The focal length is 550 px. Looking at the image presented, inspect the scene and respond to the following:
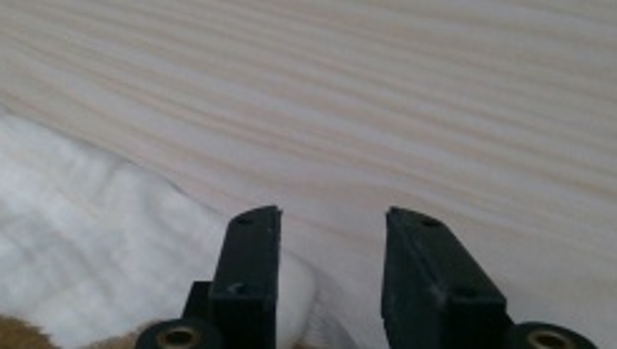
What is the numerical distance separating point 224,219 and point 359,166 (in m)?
0.041

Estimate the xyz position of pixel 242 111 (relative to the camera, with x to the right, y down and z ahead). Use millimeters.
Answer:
(-21, -19, 168)

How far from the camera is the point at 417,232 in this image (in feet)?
0.299

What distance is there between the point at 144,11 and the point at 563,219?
15.2 centimetres

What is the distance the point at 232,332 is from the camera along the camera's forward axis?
0.070m

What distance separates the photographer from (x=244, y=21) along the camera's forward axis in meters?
0.192

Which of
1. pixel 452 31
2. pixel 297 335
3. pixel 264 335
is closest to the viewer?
pixel 264 335

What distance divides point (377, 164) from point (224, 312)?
0.095m

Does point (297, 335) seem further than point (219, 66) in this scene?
No

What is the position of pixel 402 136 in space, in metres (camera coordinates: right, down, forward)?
(0.027, -0.011, 0.163)

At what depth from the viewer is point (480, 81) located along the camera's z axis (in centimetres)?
17.6

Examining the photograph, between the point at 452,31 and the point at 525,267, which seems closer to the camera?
the point at 525,267

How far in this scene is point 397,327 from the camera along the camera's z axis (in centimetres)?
9.2

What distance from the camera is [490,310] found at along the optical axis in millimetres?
71

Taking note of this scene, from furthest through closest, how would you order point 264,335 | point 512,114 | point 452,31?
point 452,31 → point 512,114 → point 264,335

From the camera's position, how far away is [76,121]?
0.543 ft

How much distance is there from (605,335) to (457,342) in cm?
7.6

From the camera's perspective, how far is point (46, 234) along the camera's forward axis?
0.137m

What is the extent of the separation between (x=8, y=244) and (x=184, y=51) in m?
0.085

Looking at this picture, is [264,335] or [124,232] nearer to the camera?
[264,335]

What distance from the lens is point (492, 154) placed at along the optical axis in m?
0.159

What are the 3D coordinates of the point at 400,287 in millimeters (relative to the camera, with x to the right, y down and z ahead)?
(15, 19, 91)

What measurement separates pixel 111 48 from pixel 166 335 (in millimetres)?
141
